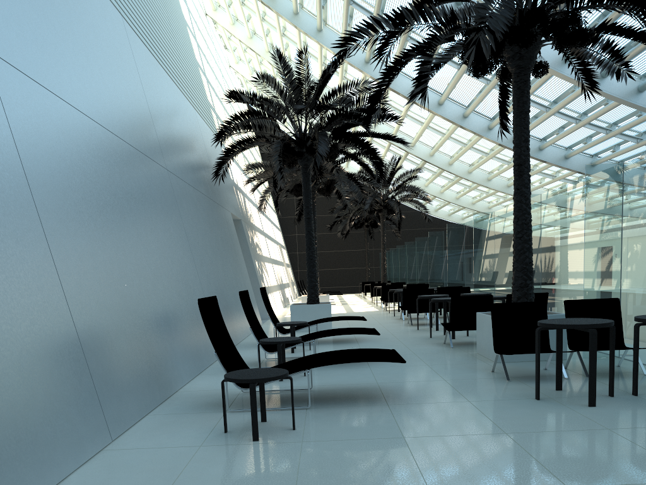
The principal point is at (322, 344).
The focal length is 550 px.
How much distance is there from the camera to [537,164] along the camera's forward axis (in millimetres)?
21994

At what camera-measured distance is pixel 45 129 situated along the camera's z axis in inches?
197

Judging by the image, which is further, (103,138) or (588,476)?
(103,138)

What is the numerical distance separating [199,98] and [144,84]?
6.64m

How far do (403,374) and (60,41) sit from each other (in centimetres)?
548

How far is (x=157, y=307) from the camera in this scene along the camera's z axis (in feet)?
22.3

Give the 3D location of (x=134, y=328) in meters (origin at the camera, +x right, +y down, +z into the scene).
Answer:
(-2.01, -0.18, 5.86)

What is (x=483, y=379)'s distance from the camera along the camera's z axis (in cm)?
660

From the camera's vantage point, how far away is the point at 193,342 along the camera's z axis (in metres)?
8.05

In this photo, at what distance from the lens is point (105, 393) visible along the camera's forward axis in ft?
15.7

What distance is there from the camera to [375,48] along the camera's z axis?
1833 centimetres

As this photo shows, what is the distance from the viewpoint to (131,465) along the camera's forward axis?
4.05 meters

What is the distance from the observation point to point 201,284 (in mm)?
9534

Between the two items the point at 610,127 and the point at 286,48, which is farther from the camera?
the point at 286,48

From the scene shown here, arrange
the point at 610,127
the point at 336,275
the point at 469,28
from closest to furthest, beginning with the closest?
the point at 469,28, the point at 610,127, the point at 336,275

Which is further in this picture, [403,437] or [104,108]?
[104,108]

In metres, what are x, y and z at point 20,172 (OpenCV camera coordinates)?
(-2.39, -1.36, 4.34)

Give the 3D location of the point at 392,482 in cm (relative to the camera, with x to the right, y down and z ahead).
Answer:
(44, 87, 349)

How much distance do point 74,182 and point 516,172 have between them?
5.90 m

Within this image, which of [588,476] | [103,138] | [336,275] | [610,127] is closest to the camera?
[588,476]

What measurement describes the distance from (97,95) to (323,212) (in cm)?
3175

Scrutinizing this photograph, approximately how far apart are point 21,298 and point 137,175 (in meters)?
4.12

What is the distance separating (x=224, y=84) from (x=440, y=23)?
64.9 ft
